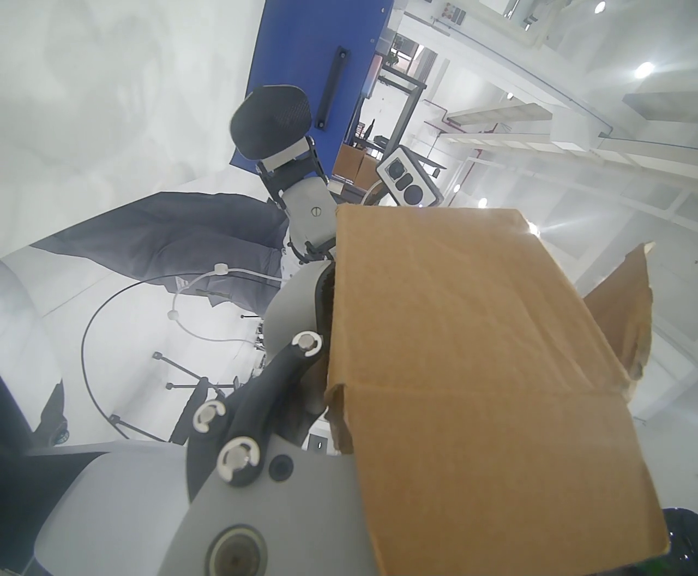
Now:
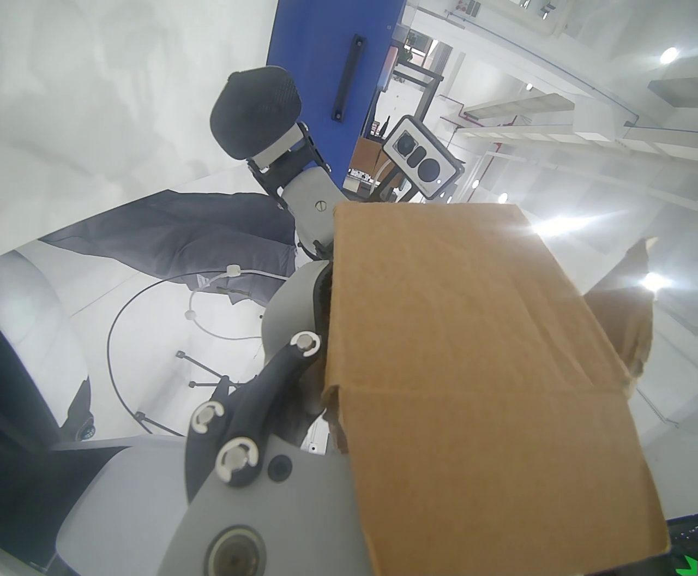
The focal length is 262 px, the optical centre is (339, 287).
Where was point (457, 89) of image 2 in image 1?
[441, 95]
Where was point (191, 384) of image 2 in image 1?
[168, 385]
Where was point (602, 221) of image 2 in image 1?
[576, 227]
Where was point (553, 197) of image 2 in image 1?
[530, 203]
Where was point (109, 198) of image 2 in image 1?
[89, 206]
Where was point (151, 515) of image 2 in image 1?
[130, 520]
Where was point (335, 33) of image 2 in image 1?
[319, 43]
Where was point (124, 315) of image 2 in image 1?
[98, 315]
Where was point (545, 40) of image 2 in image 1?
[526, 51]
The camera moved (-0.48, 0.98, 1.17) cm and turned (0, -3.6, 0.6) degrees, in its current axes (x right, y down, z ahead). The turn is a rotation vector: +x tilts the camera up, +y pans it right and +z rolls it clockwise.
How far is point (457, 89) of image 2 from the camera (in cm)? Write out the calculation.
In image 1: (441, 95)
Lens distortion: too large to triangulate
Estimated depth ≈ 594.2 cm
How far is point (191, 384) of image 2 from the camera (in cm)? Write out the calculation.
In image 1: (168, 385)
Lens distortion: small
Without the rotation = (168, 385) rotated by (0, 3.6, -0.6) degrees = (192, 383)
Disparity in x = 192 − 191 = 1 px, too small to triangulate
Estimated depth ≈ 220.4 cm
